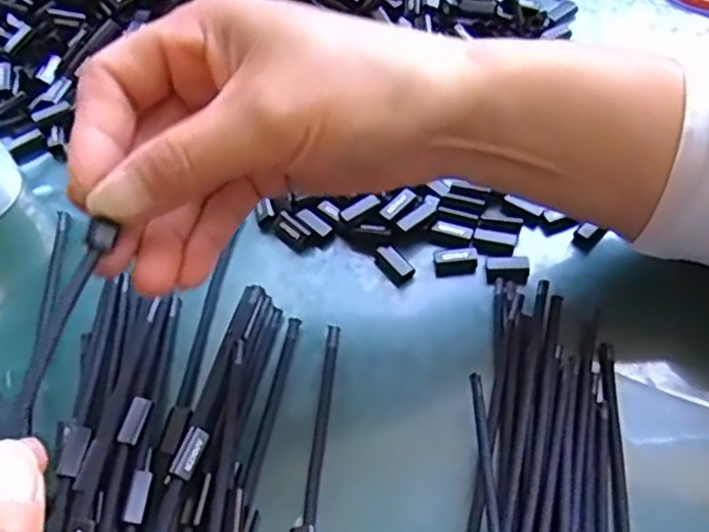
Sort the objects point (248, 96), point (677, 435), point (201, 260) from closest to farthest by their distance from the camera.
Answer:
1. point (248, 96)
2. point (201, 260)
3. point (677, 435)

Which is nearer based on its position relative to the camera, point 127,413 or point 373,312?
point 127,413

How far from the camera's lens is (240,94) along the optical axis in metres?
0.211

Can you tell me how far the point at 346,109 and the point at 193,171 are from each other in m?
0.047

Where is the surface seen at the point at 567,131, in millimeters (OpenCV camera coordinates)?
(71, -45, 239)

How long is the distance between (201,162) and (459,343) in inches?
5.85

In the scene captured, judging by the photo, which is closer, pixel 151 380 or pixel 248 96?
pixel 248 96

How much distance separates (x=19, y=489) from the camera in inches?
7.27

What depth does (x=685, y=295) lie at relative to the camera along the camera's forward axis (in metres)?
0.305

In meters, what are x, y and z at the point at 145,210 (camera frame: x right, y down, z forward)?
(-0.061, -0.016, 0.217)

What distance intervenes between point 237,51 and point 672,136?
0.479 feet

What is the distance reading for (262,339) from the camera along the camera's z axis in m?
0.313

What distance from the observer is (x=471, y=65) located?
0.225 meters

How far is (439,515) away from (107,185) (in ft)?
0.551

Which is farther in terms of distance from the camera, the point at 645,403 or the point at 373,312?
the point at 373,312

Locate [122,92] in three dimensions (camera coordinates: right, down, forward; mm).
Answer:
(-71, -53, 228)

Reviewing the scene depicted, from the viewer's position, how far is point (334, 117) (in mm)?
212

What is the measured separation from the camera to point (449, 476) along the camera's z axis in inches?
11.08

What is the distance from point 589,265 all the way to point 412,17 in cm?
16.2

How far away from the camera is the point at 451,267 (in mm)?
327

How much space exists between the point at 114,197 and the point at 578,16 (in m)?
0.302

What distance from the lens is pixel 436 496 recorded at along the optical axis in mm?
279

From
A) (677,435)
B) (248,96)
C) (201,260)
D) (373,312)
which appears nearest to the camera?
(248,96)
